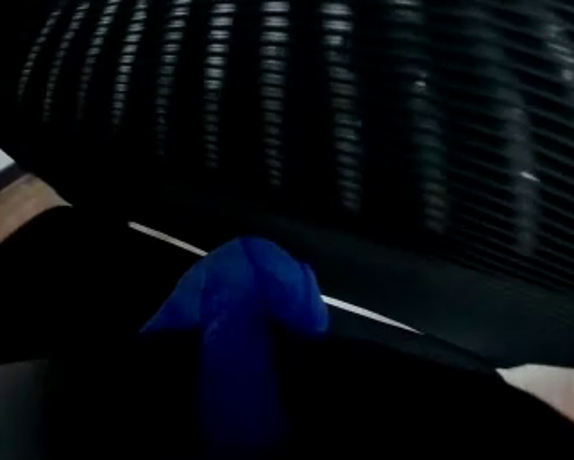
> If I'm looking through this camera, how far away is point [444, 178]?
approx. 8.5 centimetres
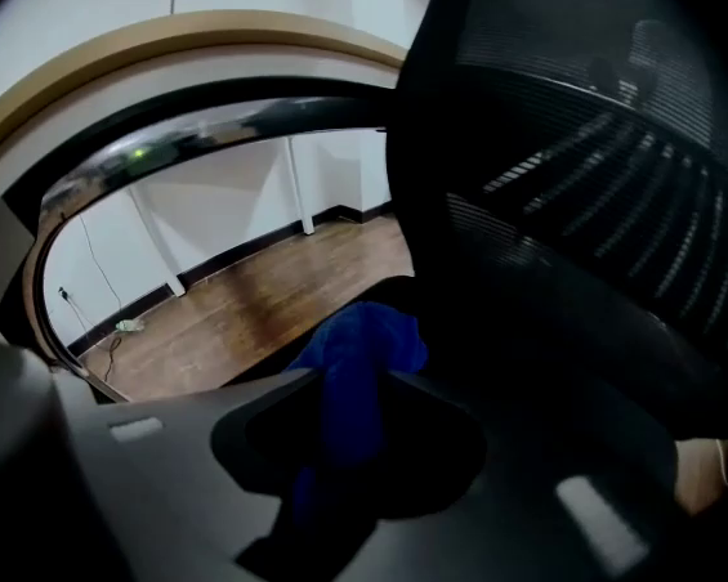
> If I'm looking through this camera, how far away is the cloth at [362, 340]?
approx. 10.6 centimetres
